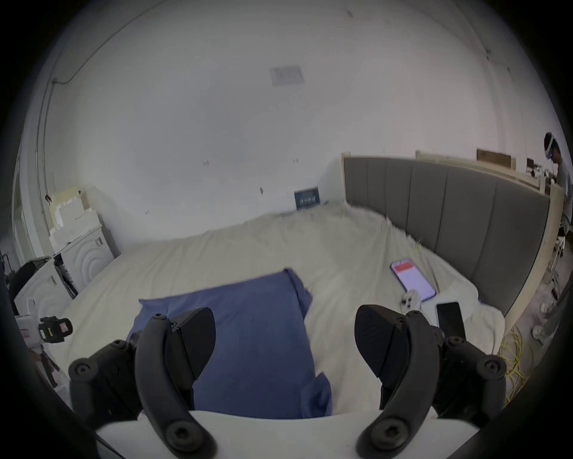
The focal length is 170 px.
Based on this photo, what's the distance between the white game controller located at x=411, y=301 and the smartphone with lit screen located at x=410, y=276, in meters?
0.122 meters

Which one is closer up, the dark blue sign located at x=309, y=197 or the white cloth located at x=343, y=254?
The white cloth

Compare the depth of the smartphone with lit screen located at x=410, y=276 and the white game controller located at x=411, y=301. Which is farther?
The smartphone with lit screen

